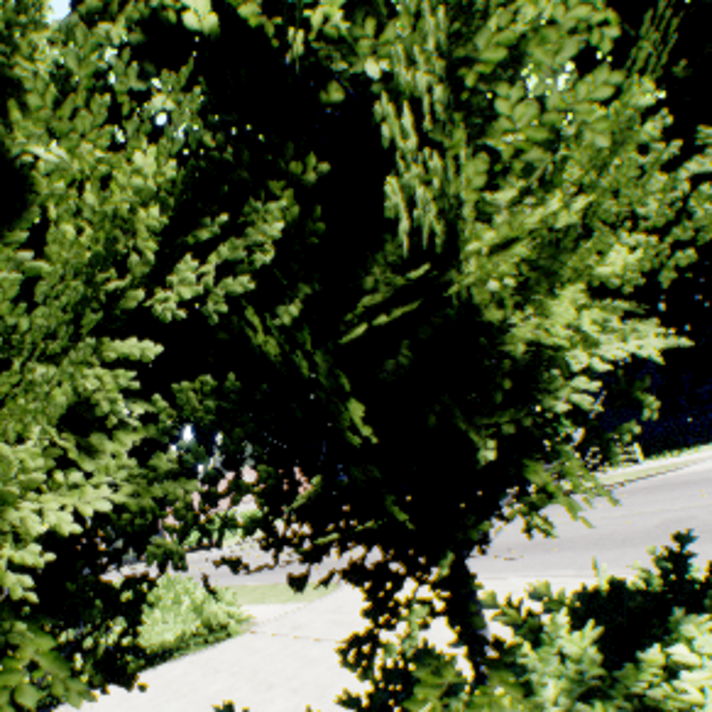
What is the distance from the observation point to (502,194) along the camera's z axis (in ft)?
12.9

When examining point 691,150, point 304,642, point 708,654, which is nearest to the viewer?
point 708,654

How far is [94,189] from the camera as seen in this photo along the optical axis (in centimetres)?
267

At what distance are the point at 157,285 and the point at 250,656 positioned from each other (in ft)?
38.0

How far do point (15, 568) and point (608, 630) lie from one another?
3454mm

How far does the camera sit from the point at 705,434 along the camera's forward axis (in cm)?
3368

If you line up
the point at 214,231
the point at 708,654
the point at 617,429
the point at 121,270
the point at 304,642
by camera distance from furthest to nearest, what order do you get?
1. the point at 304,642
2. the point at 708,654
3. the point at 617,429
4. the point at 121,270
5. the point at 214,231

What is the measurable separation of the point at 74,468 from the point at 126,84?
4.43 feet

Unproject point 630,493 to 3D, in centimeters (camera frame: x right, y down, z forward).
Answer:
(667, 363, 2150)

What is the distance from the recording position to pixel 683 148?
221 inches

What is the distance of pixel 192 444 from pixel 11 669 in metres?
1.00

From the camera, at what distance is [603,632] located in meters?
4.57

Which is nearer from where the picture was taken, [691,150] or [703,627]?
[703,627]

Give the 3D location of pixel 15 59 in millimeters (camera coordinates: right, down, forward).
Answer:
(-1419, -1221, 3164)

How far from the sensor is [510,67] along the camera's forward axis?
433 cm

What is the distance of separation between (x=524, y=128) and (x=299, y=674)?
9652mm

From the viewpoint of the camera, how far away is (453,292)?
11.4ft

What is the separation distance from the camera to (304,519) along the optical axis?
10.1 feet

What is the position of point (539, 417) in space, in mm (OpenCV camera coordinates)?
(814, 312, 3925)

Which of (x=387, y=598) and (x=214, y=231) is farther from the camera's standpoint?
(x=387, y=598)

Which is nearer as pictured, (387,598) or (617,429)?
(387,598)

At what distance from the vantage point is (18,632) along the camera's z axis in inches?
95.1

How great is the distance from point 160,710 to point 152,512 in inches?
390
